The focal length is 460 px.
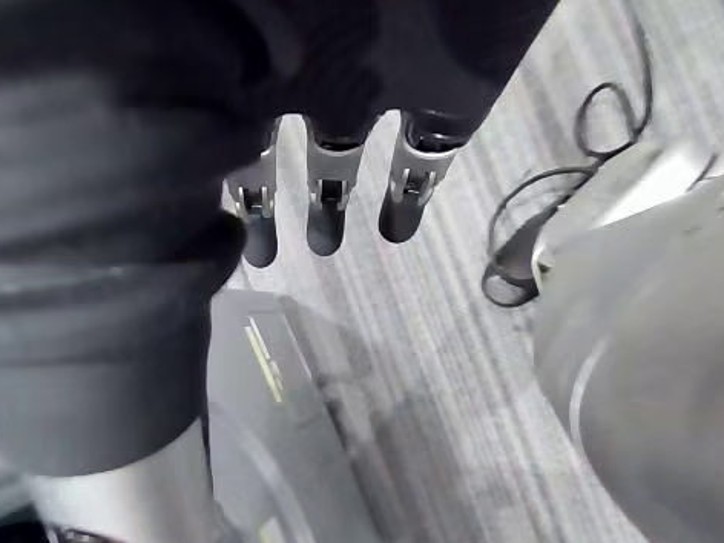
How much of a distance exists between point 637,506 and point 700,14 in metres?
0.530

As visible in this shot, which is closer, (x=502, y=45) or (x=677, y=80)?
(x=502, y=45)

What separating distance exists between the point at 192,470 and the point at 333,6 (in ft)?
0.210

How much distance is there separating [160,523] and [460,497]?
58.5 cm

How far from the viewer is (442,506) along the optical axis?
22.76 inches

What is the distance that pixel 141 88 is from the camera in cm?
4.2

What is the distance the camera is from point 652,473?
0.516 ft

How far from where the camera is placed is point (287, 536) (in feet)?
1.268

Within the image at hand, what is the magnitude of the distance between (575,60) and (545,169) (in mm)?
115

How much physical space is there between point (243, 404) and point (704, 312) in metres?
0.344

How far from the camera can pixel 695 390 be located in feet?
0.483

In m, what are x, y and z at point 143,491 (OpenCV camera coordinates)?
(-0.029, 0.029, 0.057)

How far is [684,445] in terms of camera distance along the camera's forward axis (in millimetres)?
145

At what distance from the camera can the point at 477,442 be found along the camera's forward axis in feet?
1.859

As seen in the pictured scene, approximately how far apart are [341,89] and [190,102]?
0.110 feet

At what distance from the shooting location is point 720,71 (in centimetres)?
50.5

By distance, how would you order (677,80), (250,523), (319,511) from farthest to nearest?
(677,80)
(319,511)
(250,523)

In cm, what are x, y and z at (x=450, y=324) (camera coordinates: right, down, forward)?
(10.5, 6.5, 57.5)

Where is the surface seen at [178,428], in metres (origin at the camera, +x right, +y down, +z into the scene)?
(-0.025, 0.021, 0.059)

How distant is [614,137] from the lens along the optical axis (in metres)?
0.529

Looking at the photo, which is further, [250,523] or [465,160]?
[465,160]

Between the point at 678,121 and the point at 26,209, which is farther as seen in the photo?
the point at 678,121

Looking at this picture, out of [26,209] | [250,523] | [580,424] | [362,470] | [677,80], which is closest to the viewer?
[26,209]
